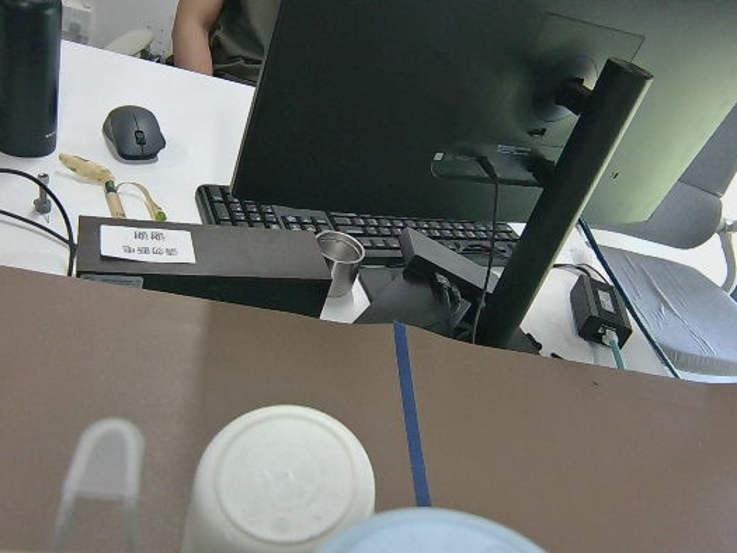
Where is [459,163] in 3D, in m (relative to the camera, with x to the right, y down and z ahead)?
(0.085, -0.106, 0.605)

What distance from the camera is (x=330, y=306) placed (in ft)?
2.299

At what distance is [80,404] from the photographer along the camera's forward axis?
1.282ft

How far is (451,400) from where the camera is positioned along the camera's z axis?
489mm

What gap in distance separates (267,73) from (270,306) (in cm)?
22.6

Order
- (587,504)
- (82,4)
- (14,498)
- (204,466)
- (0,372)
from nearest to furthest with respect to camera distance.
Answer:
(204,466)
(14,498)
(0,372)
(587,504)
(82,4)

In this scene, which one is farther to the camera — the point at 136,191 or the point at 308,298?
the point at 136,191

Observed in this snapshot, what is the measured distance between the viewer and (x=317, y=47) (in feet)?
1.579

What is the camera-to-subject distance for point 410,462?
1.420 ft

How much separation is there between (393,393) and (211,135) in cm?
58.2

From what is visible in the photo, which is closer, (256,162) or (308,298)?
(256,162)

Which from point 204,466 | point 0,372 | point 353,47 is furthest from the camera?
point 353,47

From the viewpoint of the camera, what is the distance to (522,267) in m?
0.604

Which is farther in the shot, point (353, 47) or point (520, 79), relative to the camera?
point (520, 79)

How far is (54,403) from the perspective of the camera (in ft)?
1.264

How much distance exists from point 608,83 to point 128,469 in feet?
1.449

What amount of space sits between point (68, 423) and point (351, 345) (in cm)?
20.6

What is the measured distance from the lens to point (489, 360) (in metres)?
0.539

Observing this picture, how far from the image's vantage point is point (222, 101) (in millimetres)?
1018

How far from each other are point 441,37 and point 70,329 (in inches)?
13.66

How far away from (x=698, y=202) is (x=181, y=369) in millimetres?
1635

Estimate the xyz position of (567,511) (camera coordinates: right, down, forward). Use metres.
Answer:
(0.133, 0.157, 0.441)

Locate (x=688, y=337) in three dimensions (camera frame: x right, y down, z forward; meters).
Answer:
(0.730, 0.139, 1.493)
